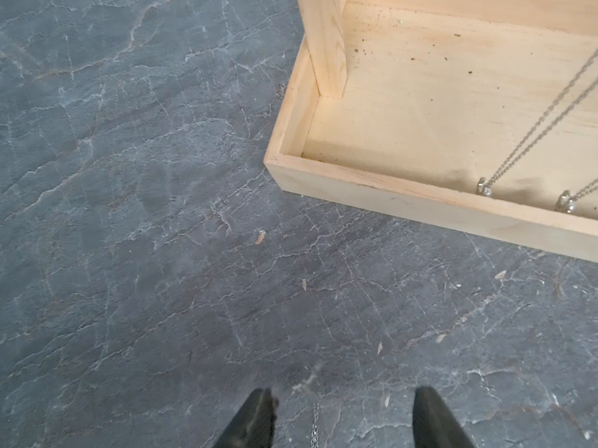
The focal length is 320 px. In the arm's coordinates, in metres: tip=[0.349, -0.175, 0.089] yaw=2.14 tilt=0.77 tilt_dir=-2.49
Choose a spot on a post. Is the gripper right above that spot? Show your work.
Post: pixel (323, 40)
Spot straight below the gripper: (347, 377)
Gap right in the image ≈ -0.007 m
Gap up in the image ≈ 0.161 m
Image right, in the arm's axes = (cos(yaw), sin(yaw)) = (cos(2.14), sin(2.14)) = (-0.539, 0.842)
Image up, in the arm's axes = (-sin(yaw), cos(yaw)) = (-0.842, -0.539)
Move = gap right × image right + gap up × image up = -0.007 × (-0.539, 0.842) + 0.161 × (-0.842, -0.539) = (-0.132, -0.093) m
New position = tip + move = (0.349, -0.175) + (-0.132, -0.093) = (0.217, -0.268) m
Length of the move = √((-0.132)² + (-0.093)²) = 0.161 m
Lined up (within 0.02 m)? 0.161 ≥ 0.02, so no
